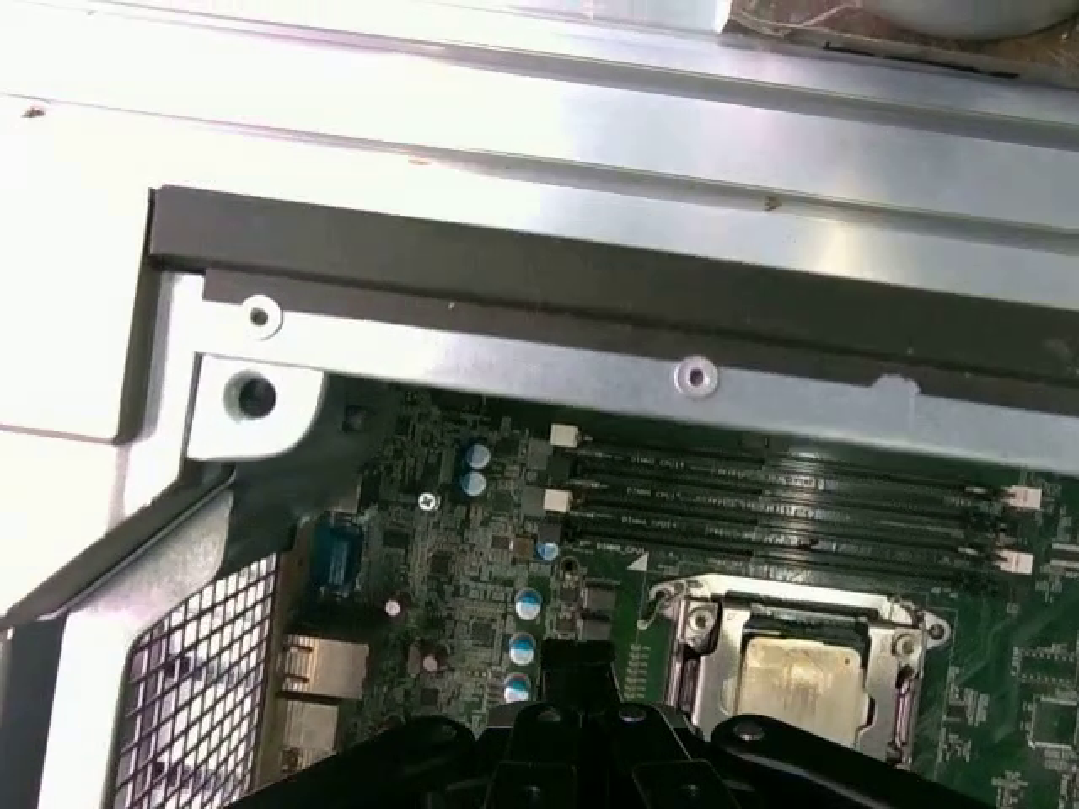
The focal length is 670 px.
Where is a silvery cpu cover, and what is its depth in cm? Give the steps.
Position in the image: (719, 664)
Opposite edges: (669, 647), (920, 684)
Span in the image = sqrt((920 - 669)^2 + (684 - 647)^2) = 254 px
True span: about 8.4 cm
Depth = focal length * true span / span in the image = 670 * 8.4 / 254 = 22.2 cm
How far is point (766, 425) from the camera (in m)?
0.077
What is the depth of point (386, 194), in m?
0.247
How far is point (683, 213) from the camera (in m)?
0.251
